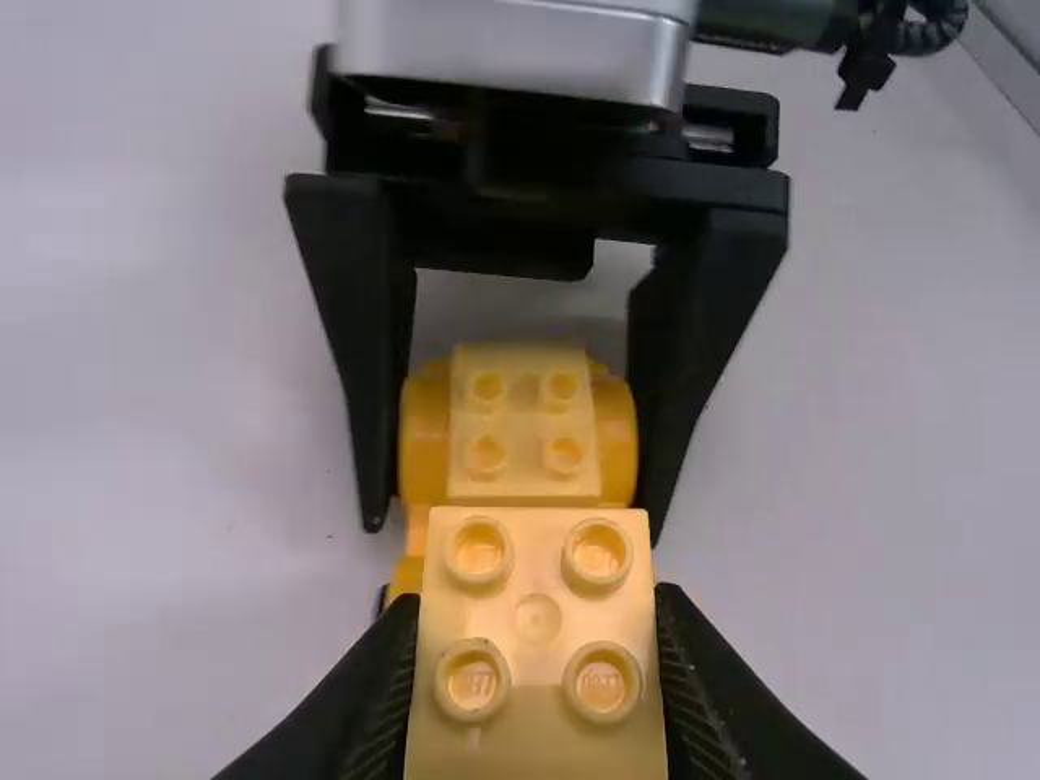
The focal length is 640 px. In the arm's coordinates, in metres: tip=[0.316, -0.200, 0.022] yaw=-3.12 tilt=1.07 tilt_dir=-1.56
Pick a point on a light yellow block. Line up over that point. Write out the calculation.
Light yellow block: pixel (537, 624)
Spot straight below the gripper: (537, 626)
Offset right in the image ≈ 0.000 m
Offset up in the image ≈ -0.003 m
Image right, in the arm's axes = (cos(yaw), sin(yaw)) = (cos(-3.12), sin(-3.12)) = (-1.000, -0.022)
Image up, in the arm's axes = (-sin(yaw), cos(yaw)) = (0.022, -1.000)
Move = offset right × image right + offset up × image up = 0.000 × (-1.000, -0.022) + (-0.003) × (0.022, -1.000) = (0.000, 0.003) m
Goal = tip + move = (0.316, -0.200) + (0.000, 0.003) = (0.316, -0.197) m
Distance to move = √(0.000² + 0.003²) = 0.003 m
Lined up already (within 0.02 m)? 0.003 < 0.02, so yes
